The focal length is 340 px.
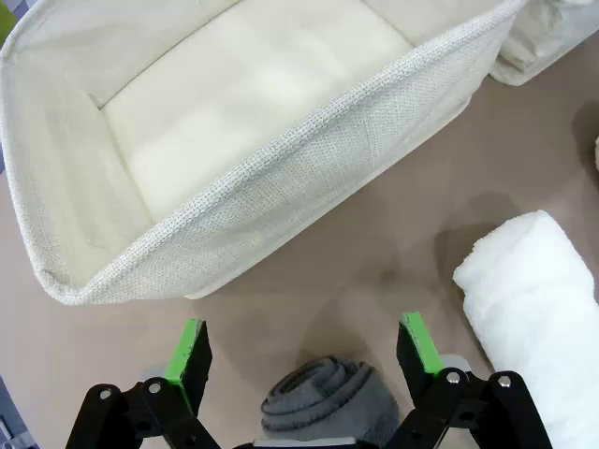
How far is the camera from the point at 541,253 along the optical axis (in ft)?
0.51

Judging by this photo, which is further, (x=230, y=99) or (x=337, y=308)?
(x=230, y=99)

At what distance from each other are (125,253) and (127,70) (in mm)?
238

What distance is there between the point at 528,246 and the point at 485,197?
77 mm

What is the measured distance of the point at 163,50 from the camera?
271 mm

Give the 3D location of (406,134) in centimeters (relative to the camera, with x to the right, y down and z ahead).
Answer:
(5.9, -5.3, 17.7)

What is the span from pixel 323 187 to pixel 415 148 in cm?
10.8

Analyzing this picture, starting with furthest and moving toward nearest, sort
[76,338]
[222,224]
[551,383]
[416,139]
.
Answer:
[76,338] → [416,139] → [551,383] → [222,224]

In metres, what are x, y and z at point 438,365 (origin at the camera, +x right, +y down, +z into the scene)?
(0.048, 0.047, 0.105)

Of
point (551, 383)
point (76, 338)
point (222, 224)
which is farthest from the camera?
point (76, 338)

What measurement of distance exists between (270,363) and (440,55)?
0.22 metres

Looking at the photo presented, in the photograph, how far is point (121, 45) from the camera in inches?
9.27

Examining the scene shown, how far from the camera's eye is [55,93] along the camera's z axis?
20.2 centimetres

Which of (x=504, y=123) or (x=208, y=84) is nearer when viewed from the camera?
(x=504, y=123)

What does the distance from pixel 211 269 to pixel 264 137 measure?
0.380ft

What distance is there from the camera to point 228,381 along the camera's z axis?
0.24 m

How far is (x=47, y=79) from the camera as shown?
192 mm

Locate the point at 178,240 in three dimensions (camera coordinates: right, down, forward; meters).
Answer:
(-0.045, 0.004, 0.120)

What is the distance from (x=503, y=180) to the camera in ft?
0.75

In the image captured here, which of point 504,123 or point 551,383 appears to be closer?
point 551,383

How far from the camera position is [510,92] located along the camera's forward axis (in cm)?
23.4

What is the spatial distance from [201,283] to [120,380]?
146 millimetres

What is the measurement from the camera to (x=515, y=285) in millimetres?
163
